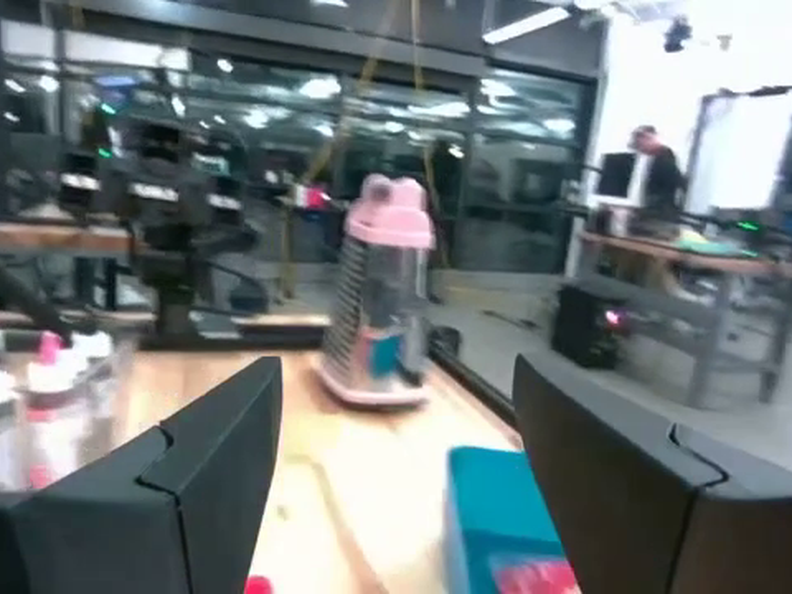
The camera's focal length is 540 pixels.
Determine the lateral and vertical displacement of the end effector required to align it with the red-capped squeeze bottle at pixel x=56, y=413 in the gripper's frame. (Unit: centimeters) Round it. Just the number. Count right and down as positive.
[-24, 17]

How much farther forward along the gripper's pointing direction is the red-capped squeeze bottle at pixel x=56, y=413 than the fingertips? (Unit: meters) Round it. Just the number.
0.24

